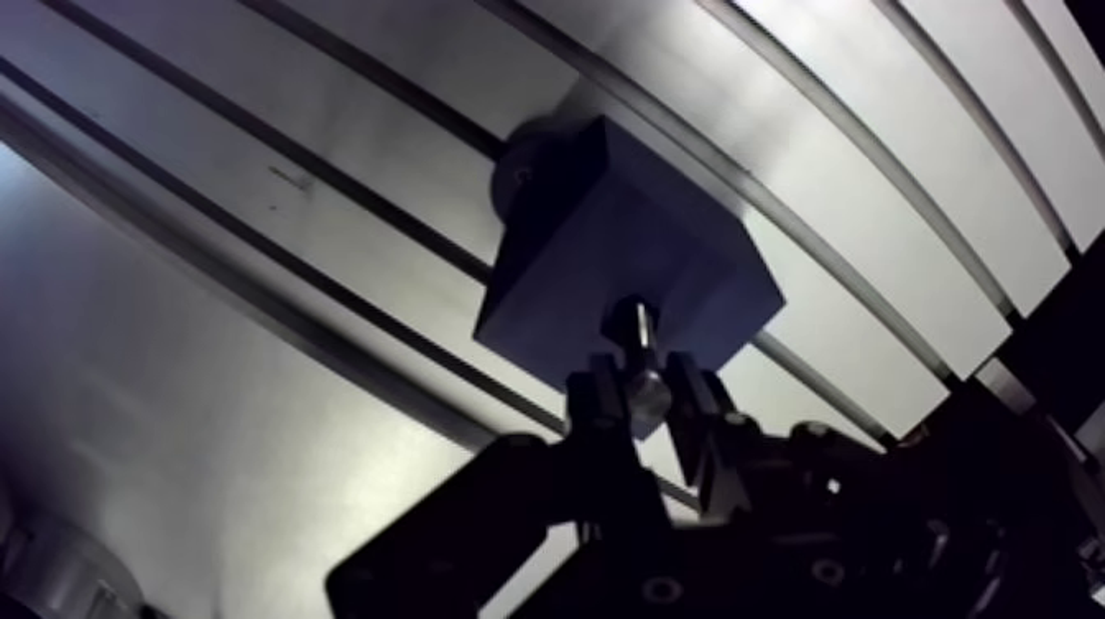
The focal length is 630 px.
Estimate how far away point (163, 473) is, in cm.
35.3
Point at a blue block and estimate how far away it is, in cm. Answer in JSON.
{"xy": [619, 232], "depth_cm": 18.6}
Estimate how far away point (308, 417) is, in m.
0.313
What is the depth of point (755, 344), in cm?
29.0
